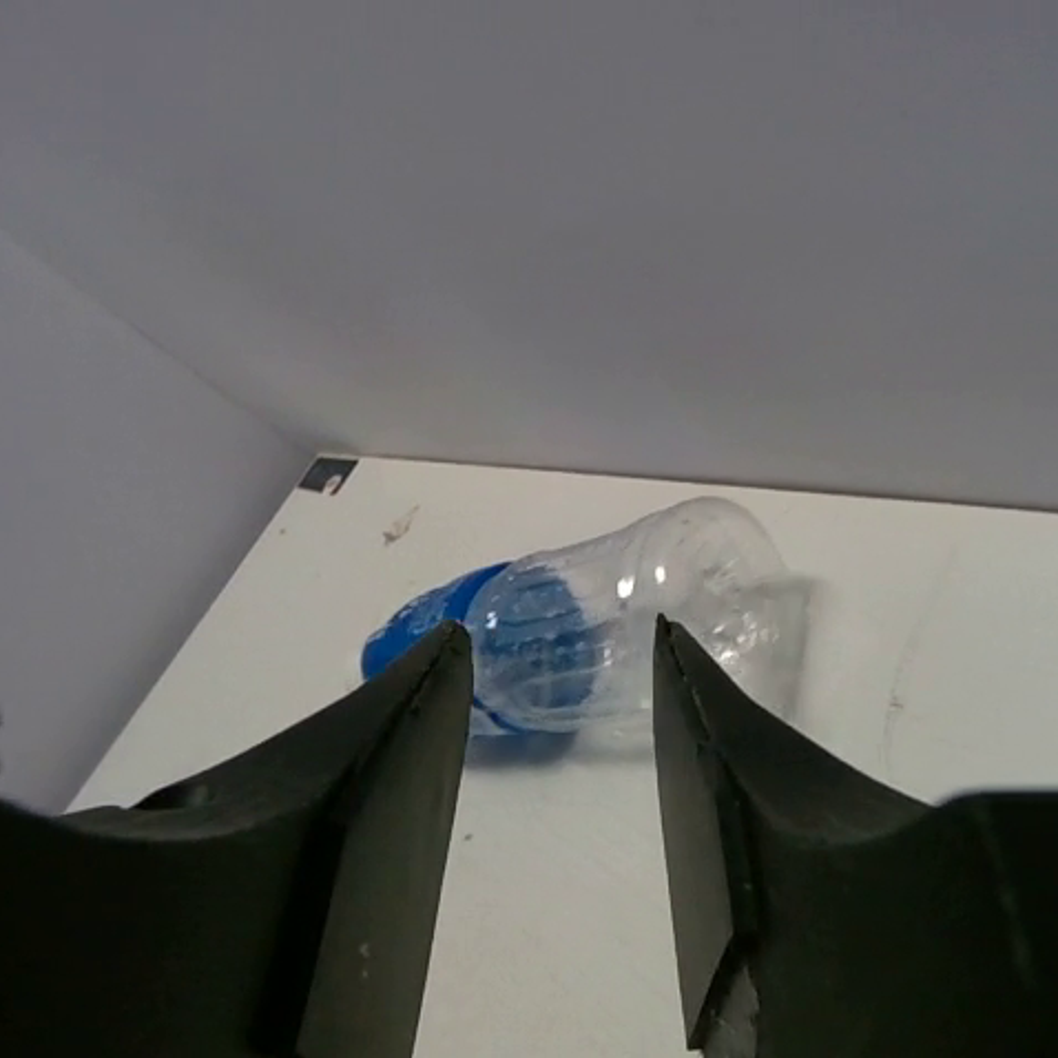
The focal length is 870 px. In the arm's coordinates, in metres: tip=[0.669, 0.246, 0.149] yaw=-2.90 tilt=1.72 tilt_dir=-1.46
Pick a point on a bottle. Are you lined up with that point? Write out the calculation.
Bottle: pixel (561, 620)
Where the gripper would land, going straight down: (883, 908)
Error right in the image ≈ -0.061 m
Error up in the image ≈ 0.095 m
Image right, in the arm's axes = (cos(yaw), sin(yaw)) = (cos(-2.90), sin(-2.90)) = (-0.971, -0.239)
Image up, in the arm's axes = (-sin(yaw), cos(yaw)) = (0.239, -0.971)
Move = error right × image right + error up × image up = -0.061 × (-0.971, -0.239) + 0.095 × (0.239, -0.971) = (0.082, -0.078) m
Goal = tip + move = (0.669, 0.246) + (0.082, -0.078) = (0.751, 0.168) m
Distance to move = √(0.082² + (-0.078)²) = 0.113 m
Lined up (within 0.02 m)? 0.113 ≥ 0.02, so no
